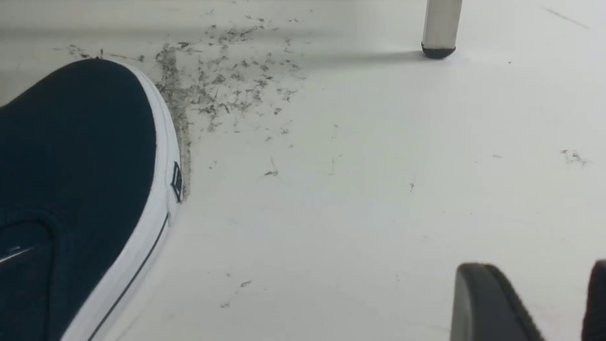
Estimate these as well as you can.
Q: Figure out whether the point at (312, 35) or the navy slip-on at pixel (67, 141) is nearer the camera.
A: The navy slip-on at pixel (67, 141).
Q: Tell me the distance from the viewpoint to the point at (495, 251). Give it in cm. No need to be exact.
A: 27 cm.
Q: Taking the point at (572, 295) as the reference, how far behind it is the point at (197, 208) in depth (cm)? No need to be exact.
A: 4 cm.
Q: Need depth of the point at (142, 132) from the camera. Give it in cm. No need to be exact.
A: 28 cm.
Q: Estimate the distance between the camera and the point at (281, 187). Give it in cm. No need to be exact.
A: 30 cm.
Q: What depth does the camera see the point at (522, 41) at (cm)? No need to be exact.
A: 39 cm.
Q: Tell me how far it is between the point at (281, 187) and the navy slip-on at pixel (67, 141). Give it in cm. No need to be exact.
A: 11 cm.
